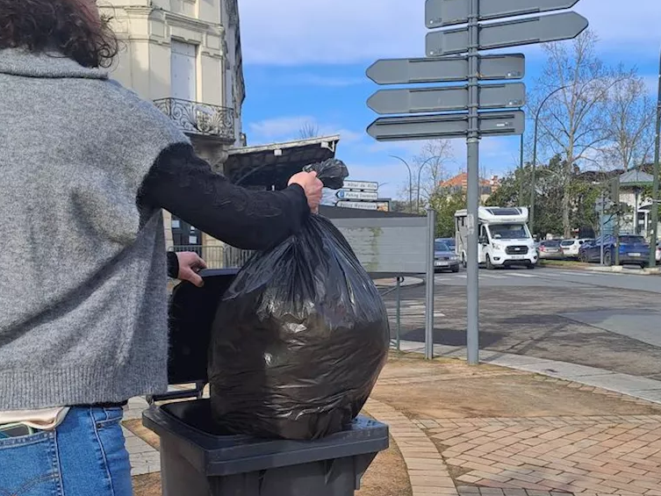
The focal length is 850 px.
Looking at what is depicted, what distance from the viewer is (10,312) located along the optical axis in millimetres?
1410

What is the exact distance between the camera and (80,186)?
1.42 meters

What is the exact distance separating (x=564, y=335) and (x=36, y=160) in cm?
1110

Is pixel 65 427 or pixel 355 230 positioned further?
pixel 355 230

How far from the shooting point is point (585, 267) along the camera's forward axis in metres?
38.0

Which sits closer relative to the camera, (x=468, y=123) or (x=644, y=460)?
(x=644, y=460)

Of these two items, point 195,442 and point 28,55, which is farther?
point 195,442

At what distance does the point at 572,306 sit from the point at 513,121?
829 cm

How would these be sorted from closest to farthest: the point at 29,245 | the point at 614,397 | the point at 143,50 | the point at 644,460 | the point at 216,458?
the point at 29,245 < the point at 216,458 < the point at 644,460 < the point at 614,397 < the point at 143,50

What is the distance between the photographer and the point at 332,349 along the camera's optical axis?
1.86 m

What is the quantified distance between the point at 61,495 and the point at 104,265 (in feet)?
1.33

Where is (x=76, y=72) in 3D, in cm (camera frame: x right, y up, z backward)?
(-45, 31, -148)

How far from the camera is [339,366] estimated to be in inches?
74.2

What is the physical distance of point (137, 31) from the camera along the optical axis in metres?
27.1

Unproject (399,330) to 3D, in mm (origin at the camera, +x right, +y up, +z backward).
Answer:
(771, -927, -9548)

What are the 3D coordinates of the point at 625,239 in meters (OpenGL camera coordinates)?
(14.19, 0.39, -42.10)

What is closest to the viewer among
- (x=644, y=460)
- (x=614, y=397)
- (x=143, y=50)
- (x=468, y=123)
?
(x=644, y=460)

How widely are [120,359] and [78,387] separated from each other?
9cm

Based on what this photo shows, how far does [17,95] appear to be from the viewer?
1.45 metres

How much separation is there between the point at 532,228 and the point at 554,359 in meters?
49.6

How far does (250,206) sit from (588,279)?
25837mm

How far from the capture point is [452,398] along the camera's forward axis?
22.9ft

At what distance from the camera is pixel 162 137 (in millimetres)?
1485
